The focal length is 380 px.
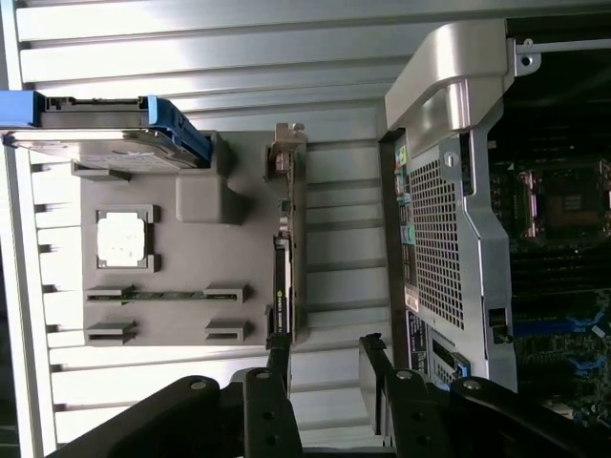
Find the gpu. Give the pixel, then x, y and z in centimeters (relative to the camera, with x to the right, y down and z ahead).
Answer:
[286,239], at (-1.4, 0.4, 29.3)

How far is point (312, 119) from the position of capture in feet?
1.211

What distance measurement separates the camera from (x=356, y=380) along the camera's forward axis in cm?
37.2

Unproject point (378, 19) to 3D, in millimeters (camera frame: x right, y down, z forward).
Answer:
(73, -212, 368)

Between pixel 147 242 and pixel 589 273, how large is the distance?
420 millimetres

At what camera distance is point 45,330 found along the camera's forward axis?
372 mm

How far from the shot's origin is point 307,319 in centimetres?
37.1

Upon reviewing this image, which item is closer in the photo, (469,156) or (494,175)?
(469,156)

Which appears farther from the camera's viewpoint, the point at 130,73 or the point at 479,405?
the point at 130,73

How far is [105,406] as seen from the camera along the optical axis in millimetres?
374

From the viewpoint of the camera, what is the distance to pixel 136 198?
0.361 m

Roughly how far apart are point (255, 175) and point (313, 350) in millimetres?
182

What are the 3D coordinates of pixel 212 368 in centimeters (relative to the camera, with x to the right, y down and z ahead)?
(-9.2, 13.5, 37.3)

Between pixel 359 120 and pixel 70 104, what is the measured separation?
247mm

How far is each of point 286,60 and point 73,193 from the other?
248mm

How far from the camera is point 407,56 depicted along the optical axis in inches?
14.50

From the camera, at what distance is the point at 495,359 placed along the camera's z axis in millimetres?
205
